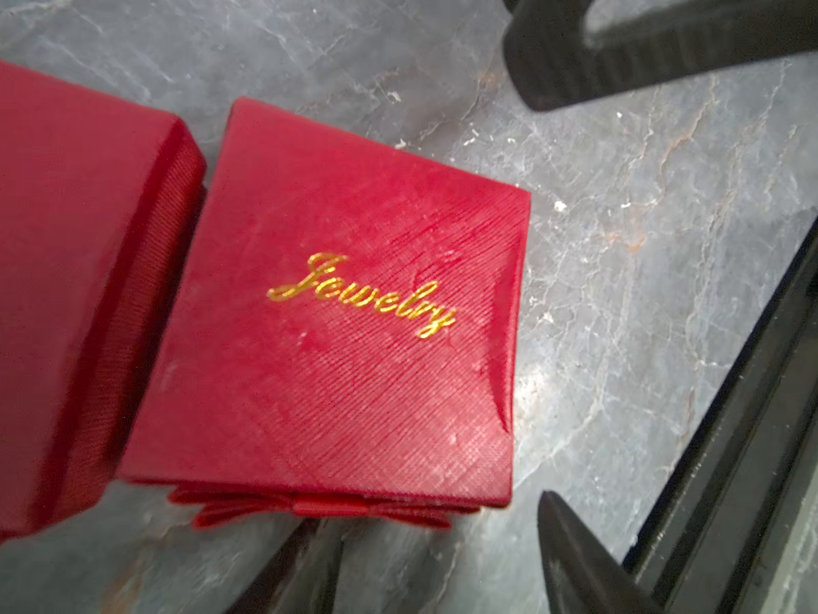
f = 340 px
To pick up the red textured jewelry box seen at column 331, row 391, how wide is it across?
[a] 3.2 in
[b] 24.3 in
[c] 6.3 in
[d] 12.4 in
-> a
